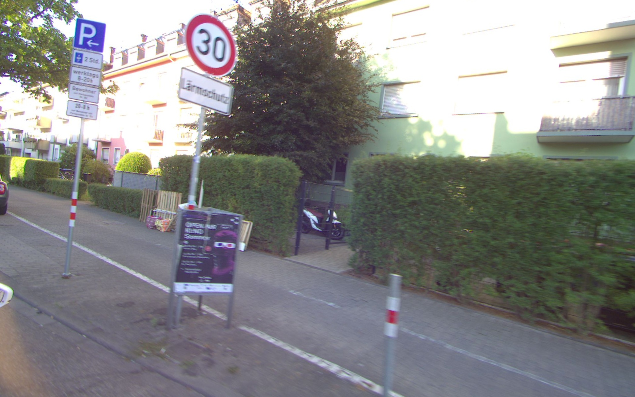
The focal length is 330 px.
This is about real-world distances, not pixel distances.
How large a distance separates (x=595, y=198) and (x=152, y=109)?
1139 inches

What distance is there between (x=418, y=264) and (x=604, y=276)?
8.48 ft

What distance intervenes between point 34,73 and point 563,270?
16861mm

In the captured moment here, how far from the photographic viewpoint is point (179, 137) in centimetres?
2261

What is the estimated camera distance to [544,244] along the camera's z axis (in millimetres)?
4719

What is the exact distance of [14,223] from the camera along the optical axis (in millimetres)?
8522

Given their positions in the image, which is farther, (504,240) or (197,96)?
(504,240)

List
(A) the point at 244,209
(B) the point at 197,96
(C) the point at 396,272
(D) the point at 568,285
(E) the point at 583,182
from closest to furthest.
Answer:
(B) the point at 197,96 → (E) the point at 583,182 → (D) the point at 568,285 → (C) the point at 396,272 → (A) the point at 244,209

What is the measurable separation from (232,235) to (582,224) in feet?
15.8

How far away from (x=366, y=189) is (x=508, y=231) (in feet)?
8.30

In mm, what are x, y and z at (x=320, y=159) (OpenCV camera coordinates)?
(51, -1624, 11580)

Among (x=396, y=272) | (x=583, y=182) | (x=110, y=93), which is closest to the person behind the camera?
(x=583, y=182)

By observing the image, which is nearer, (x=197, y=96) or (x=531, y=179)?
(x=197, y=96)

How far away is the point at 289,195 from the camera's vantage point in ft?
25.5

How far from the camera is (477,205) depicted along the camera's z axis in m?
5.25

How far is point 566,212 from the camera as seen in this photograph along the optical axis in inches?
179

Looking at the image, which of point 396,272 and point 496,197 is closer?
point 496,197

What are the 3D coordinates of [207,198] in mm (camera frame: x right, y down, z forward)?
(-3251, -237, 9539)

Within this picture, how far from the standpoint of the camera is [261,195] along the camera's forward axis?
26.5 feet

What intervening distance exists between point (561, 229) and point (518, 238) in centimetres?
54

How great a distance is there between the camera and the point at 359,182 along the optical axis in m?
6.49

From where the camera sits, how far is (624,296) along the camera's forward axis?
4.20 metres

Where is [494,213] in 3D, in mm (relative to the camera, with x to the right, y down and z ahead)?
(2718, 96, 5054)
